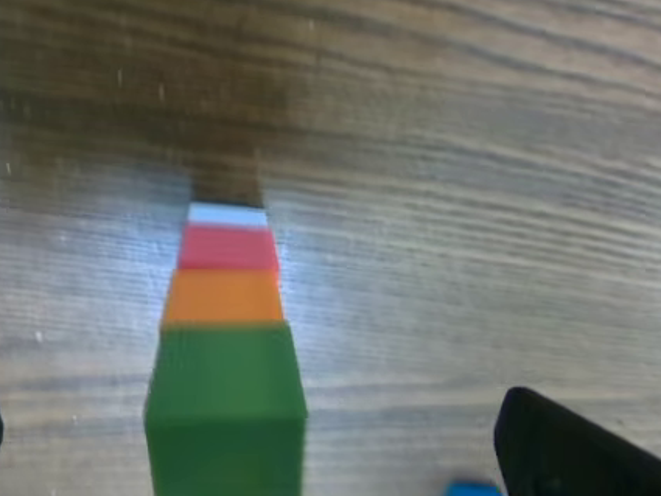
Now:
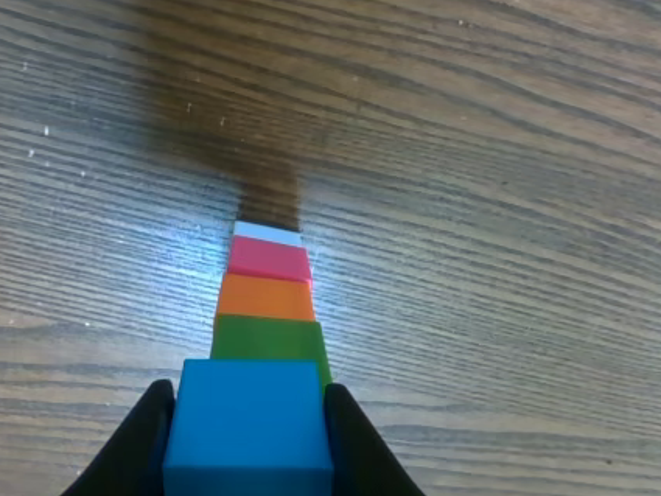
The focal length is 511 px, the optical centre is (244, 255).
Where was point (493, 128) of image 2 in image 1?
[475, 69]
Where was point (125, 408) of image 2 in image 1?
[94, 419]
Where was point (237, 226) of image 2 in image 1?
[192, 209]
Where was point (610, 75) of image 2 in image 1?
out of view
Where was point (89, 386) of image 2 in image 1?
[51, 402]
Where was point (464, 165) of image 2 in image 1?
[444, 115]
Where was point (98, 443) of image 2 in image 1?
[71, 460]
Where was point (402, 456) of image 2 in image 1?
[401, 440]
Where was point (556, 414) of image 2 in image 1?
[561, 378]
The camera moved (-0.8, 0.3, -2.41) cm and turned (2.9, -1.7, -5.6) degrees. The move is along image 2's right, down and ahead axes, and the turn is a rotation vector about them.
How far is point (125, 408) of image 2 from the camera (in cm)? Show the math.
In image 1: (94, 419)
Lens distortion: small
With the camera's turn undone = (94, 419) rotated by (-2.9, 1.7, 5.6) degrees = (91, 431)
Shift in x = 91 − 125 = -34 px
Pixels from centre = 91 − 244 = -153 px
Depth = (focal length × move right − pixels from centre × move ahead) / shift = (511 × (-0.8) − (-153) × (-2.41)) / (-34) = (-408.8 − 368.73) / (-34) = -777.53 / (-34) = 22.9 cm
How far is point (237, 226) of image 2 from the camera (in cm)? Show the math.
In image 1: (192, 209)
Lens distortion: small
With the camera's turn undone = (192, 209) rotated by (-2.9, 1.7, 5.6) degrees = (211, 231)
Shift in x = 211 − 237 = -26 px
Pixels from centre = 211 − 244 = -33 px
Depth = (focal length × move right − pixels from centre × move ahead) / shift = (511 × (-0.8) − (-33) × (-2.41)) / (-26) = (-408.8 − 79.53) / (-26) = -488.33 / (-26) = 18.8 cm
